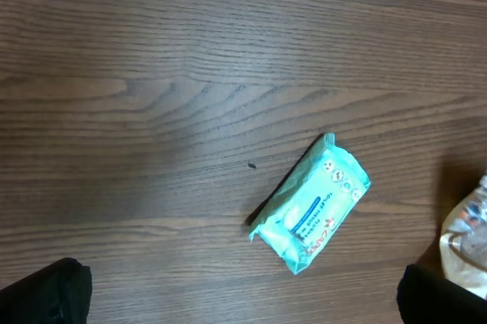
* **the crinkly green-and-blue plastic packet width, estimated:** 0.068 metres
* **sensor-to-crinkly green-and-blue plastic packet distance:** 0.309 metres
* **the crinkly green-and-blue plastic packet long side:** 0.119 metres
